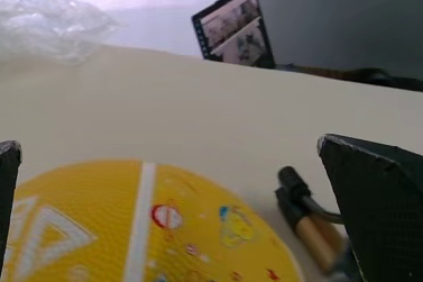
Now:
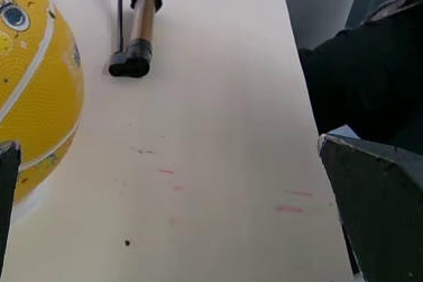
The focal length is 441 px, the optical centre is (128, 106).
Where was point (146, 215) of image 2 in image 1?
out of view
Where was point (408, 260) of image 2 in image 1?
on the gripper
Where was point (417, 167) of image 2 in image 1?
on the gripper
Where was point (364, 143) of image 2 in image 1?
on the gripper
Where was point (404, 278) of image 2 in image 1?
on the gripper
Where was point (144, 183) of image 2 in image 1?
out of view
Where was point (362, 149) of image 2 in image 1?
on the gripper
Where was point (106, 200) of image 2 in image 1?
out of view
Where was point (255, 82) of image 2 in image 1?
out of view
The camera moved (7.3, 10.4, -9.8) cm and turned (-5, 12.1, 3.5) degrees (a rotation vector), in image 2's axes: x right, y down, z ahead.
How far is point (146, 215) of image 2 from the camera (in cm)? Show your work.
In image 1: out of view, so can't triangulate
Depth ≈ 33.0 cm
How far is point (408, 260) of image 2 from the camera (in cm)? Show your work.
In image 1: it moves with the camera, so can't triangulate
Depth ≈ 7.1 cm
